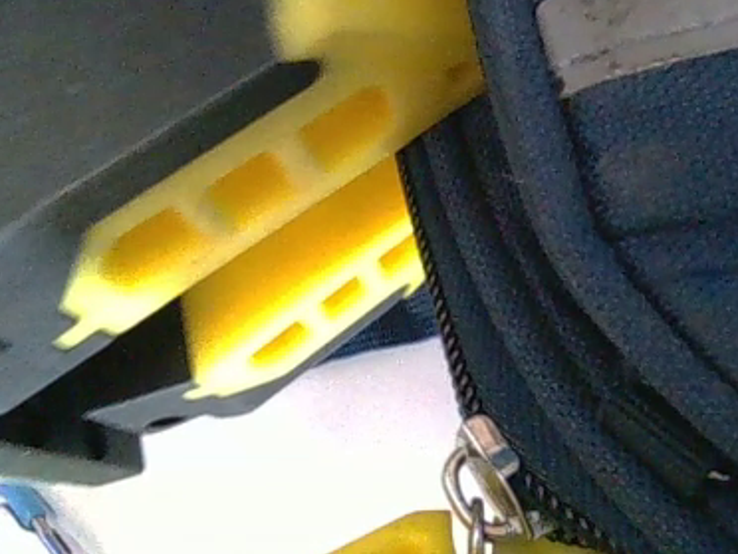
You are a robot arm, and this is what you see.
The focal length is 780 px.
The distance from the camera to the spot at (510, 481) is 0.080 meters.
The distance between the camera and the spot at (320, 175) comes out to 0.085 meters.
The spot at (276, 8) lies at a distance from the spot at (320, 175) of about 0.020 meters.
